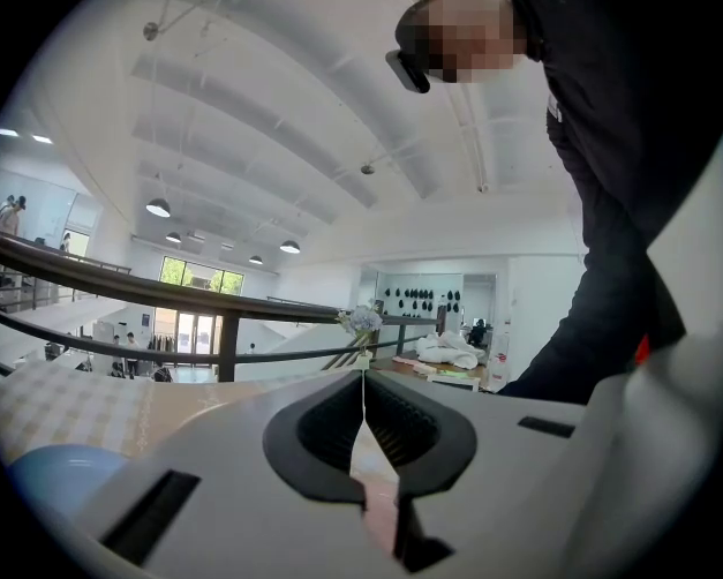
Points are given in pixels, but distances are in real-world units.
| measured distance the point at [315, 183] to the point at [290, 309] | 3.9 m |
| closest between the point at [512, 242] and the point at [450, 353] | The point at [450, 353] |
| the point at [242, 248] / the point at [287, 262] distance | 1.8 m |
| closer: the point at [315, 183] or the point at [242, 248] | The point at [315, 183] |
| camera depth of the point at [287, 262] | 6.5 m |
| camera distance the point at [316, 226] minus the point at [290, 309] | 4.7 m |
